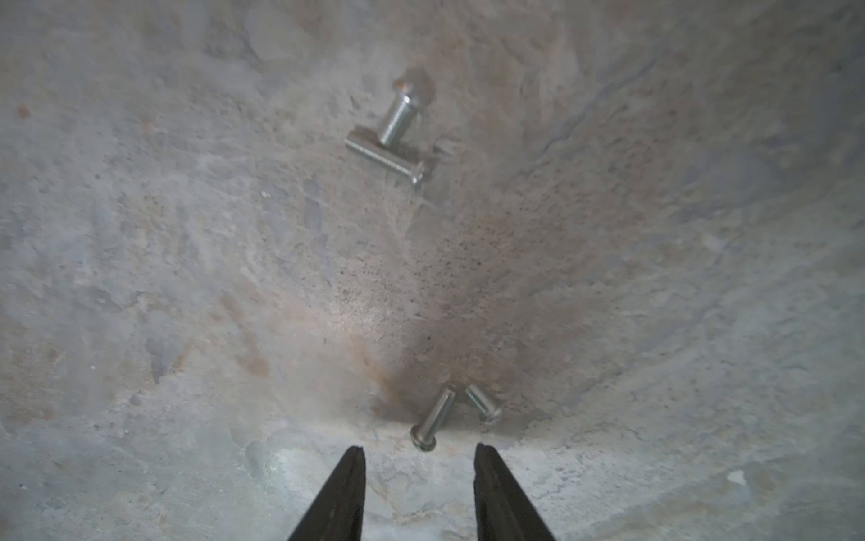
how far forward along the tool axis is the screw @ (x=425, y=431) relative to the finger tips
1.5 centimetres.
